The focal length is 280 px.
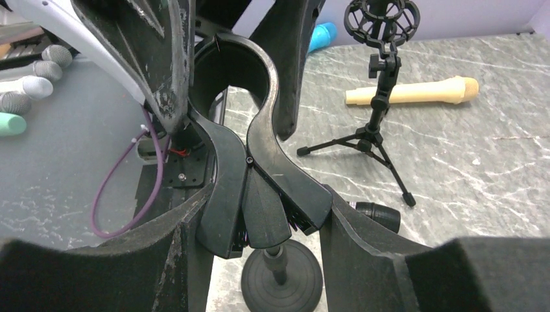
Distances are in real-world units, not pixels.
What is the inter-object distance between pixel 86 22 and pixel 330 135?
16.86 inches

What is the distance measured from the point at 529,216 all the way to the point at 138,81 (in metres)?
0.528

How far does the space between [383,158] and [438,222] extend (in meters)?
0.127

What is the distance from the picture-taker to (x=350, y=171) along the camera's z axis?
1.537 ft

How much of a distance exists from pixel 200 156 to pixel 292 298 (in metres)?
0.269

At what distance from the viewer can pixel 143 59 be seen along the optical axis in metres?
0.119

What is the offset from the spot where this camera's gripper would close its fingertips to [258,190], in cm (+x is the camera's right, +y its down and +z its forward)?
(-0.3, -0.5, -4.0)

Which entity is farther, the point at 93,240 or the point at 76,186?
the point at 76,186

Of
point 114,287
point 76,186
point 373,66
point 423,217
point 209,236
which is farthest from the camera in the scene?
point 76,186

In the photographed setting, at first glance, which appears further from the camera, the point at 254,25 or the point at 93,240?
the point at 254,25

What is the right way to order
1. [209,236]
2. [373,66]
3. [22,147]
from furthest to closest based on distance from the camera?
[22,147] → [373,66] → [209,236]

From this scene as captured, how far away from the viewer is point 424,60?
605mm

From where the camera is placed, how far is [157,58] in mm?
114

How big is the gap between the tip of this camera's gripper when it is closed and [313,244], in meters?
0.286

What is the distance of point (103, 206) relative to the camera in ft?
1.508

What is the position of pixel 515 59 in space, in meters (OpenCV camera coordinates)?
(0.497, -0.201, 0.588)

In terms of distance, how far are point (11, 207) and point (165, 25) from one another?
1.850ft

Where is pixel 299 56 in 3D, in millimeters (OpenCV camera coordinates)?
(11, -59, 168)

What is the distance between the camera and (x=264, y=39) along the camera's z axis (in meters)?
0.180

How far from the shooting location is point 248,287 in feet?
1.247

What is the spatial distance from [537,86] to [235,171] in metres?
0.689

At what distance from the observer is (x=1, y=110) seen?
54.9 centimetres

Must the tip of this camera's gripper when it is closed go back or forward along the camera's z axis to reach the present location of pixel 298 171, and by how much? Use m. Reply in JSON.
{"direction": "back", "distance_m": 0.040}

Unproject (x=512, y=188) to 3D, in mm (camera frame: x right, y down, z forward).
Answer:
(360, 53, 432)

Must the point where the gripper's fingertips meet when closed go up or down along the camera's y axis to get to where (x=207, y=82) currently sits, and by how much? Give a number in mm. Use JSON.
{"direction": "up", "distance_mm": 54}

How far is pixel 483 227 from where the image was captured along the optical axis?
1.321 ft

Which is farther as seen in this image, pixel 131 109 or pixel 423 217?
pixel 131 109
